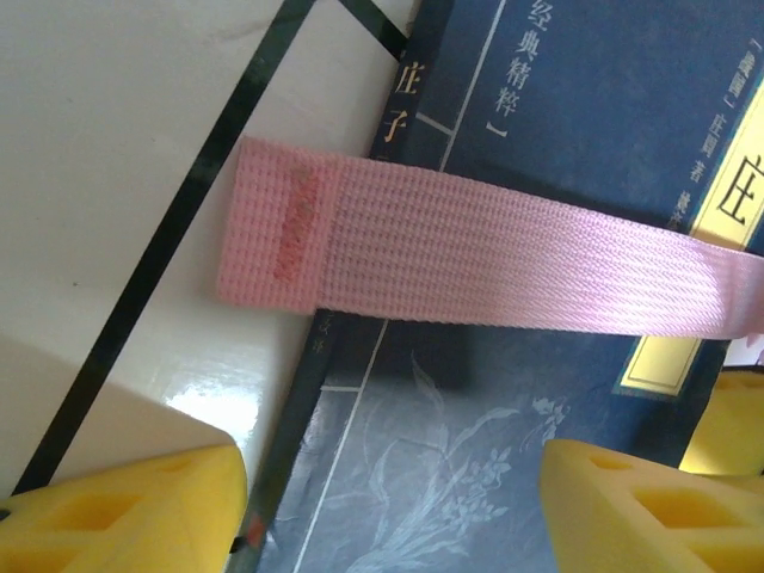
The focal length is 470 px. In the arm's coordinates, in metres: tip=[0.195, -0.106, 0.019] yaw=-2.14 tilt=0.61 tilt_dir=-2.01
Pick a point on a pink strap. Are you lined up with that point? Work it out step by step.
Pink strap: at (478, 256)
Where the gripper would land if lowered vertically: (386, 461)
Gap right in the image ≈ 0.017 m
Gap up in the image ≈ 0.040 m
Image right, in the arm's axes = (cos(yaw), sin(yaw)) = (cos(-2.14), sin(-2.14)) = (-0.539, -0.842)
Image up, in the arm's axes = (-sin(yaw), cos(yaw)) = (0.842, -0.539)
Move = gap right × image right + gap up × image up = 0.017 × (-0.539, -0.842) + 0.040 × (0.842, -0.539) = (0.025, -0.036) m
Target = tip + move = (0.195, -0.106) + (0.025, -0.036) = (0.220, -0.142) m
Distance to move = √(0.025² + (-0.036)²) = 0.044 m
Lined up (within 0.02 m)? 0.044 ≥ 0.02, so no
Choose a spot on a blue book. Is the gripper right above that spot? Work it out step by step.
Blue book: at (573, 143)
Where the gripper would land if lowered vertically: (386, 461)
Gap right in the image ≈ 0.044 m
Gap up in the image ≈ 0.058 m
Image right, in the arm's axes = (cos(yaw), sin(yaw)) = (cos(-2.14), sin(-2.14)) = (-0.539, -0.842)
Image up, in the arm's axes = (-sin(yaw), cos(yaw)) = (0.842, -0.539)
Move = gap right × image right + gap up × image up = 0.044 × (-0.539, -0.842) + 0.058 × (0.842, -0.539) = (0.025, -0.068) m
Target = tip + move = (0.195, -0.106) + (0.025, -0.068) = (0.220, -0.174) m
Distance to move = √(0.025² + (-0.068)²) = 0.072 m
Lined up (within 0.02 m)? 0.072 ≥ 0.02, so no
